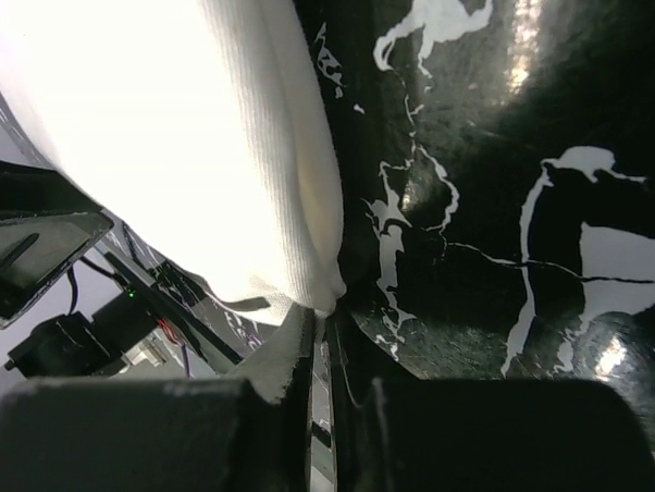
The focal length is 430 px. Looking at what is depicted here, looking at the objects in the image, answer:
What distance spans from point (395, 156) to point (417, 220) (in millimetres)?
16

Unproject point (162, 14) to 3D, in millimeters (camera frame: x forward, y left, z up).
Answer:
(77, 30, 42)

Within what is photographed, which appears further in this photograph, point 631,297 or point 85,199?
point 85,199

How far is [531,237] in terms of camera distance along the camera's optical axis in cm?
7.4

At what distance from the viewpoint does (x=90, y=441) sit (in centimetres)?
3.1

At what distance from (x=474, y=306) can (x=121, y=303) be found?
506mm

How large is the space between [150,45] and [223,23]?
0.087 ft

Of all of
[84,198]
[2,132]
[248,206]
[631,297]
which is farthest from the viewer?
[2,132]

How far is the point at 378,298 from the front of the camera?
0.127 meters

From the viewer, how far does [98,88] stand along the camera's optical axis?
4.80 inches

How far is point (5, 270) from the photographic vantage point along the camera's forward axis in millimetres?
233

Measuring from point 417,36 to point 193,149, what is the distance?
0.060 meters

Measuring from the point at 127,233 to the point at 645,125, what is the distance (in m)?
0.394

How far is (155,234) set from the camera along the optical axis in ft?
0.546

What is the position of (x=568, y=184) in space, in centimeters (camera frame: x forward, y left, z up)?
(6.3, -3.6, 0.9)

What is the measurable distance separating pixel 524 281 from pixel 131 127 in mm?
111

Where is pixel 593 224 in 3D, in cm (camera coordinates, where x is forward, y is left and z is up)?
(6.4, -4.1, 0.3)

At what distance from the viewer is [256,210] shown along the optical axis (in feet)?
0.306

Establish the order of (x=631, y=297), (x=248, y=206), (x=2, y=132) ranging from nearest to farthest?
(x=631, y=297)
(x=248, y=206)
(x=2, y=132)

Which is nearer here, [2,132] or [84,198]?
[84,198]

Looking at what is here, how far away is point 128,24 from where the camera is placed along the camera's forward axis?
0.287 feet

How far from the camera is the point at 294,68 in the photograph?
7.7 centimetres

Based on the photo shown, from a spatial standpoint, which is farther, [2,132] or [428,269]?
[2,132]
